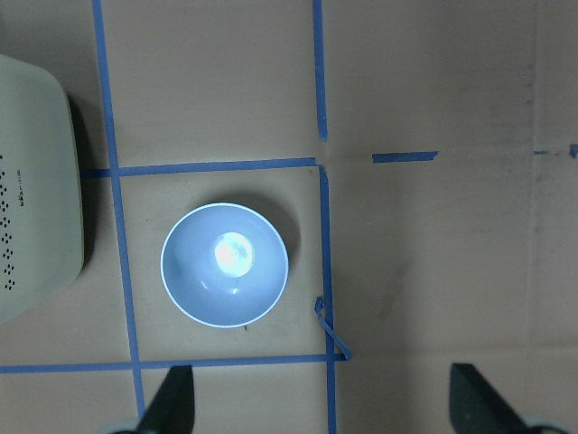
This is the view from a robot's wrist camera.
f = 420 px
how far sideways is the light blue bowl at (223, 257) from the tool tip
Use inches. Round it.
4 inches to the left, approximately.
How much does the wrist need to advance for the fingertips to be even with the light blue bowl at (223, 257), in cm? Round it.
Estimated 33 centimetres.
